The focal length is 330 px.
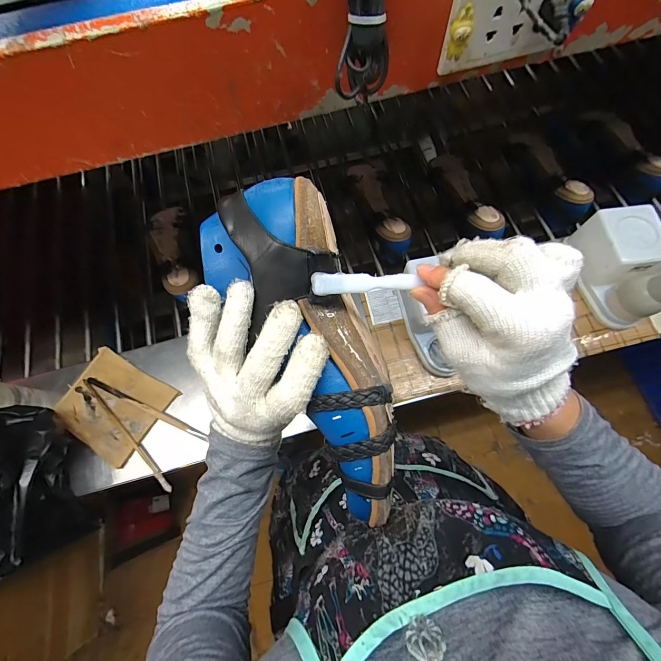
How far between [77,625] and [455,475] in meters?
0.976

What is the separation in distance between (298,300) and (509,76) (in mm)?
1135

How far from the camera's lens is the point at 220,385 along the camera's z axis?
0.776 feet

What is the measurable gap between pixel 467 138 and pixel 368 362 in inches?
47.59

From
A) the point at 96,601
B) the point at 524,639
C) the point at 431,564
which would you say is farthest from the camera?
the point at 96,601

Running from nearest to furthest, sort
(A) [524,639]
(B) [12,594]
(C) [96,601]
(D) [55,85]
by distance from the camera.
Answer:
(A) [524,639], (D) [55,85], (B) [12,594], (C) [96,601]

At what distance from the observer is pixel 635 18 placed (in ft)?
1.045

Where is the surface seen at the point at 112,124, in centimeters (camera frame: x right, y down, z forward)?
(-18.8, -17.8, 28.7)

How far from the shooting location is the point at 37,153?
0.970 ft

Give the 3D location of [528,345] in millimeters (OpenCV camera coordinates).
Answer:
(115, 9, 193)

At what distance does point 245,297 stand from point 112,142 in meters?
0.221

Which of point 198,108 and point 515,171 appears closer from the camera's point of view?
point 198,108

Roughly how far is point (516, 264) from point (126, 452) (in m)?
0.658

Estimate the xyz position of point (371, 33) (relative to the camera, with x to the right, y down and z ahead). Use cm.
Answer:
(2.9, -21.0, 23.5)

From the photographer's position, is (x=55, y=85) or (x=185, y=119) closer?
(x=55, y=85)

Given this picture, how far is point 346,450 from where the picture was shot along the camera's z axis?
22.5 cm

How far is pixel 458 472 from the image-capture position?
41.0 cm

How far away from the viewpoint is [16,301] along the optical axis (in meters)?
0.767

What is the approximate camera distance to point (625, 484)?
0.898 feet

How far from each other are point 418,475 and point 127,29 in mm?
474

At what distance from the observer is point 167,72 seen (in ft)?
0.849

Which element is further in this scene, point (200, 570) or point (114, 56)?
point (200, 570)

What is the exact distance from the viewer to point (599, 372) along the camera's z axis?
1365mm
